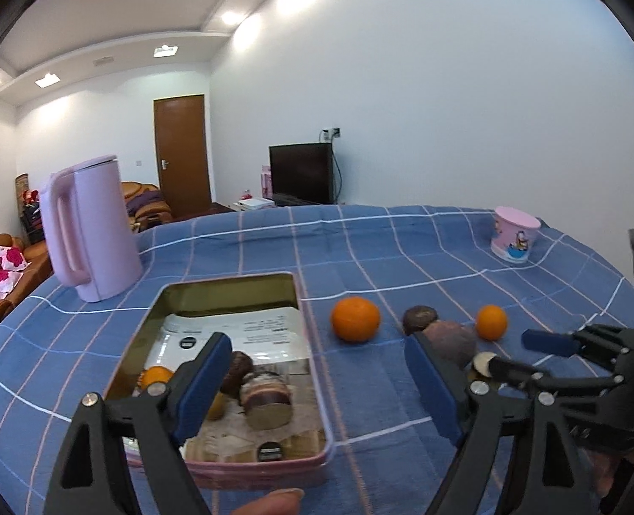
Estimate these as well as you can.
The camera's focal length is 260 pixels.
<question>Pixel (x=206, y=176) or pixel (x=189, y=378), farther from camera?</question>
<answer>Between pixel (x=206, y=176) and pixel (x=189, y=378), the greater distance from the camera belongs to pixel (x=206, y=176).</answer>
<question>How much distance lies between pixel (x=317, y=180) and pixel (x=143, y=116), point to point?</question>
<answer>Going straight from pixel (x=317, y=180) to pixel (x=143, y=116) covers 11.1 ft.</answer>
<question>For my depth test, please say which of pixel (x=242, y=426) and pixel (x=317, y=180) is the farther object.</question>
<answer>Given pixel (x=242, y=426) and pixel (x=317, y=180), the farther one from the lens is pixel (x=317, y=180).</answer>
<question>Can you measure pixel (x=206, y=176) to pixel (x=242, y=426)?</question>
<answer>The direct distance between pixel (x=206, y=176) and pixel (x=242, y=426) works out to 14.6 ft.</answer>
<question>In terms of distance to the camera, which is greater: pixel (x=215, y=114) or pixel (x=194, y=188)?</question>
<answer>Of pixel (x=215, y=114) and pixel (x=194, y=188), the more distant from the viewpoint is pixel (x=194, y=188).</answer>
<question>Now find how far pixel (x=189, y=378) is from pixel (x=215, y=114).</question>
<answer>Pixel (x=189, y=378) lies at a distance from pixel (x=215, y=114) of about 14.0 ft.</answer>
<question>At what distance from the camera does pixel (x=143, y=116) appear?</question>
<answer>Seen from the camera, pixel (x=143, y=116) lies at a depth of 9.5 ft.</answer>
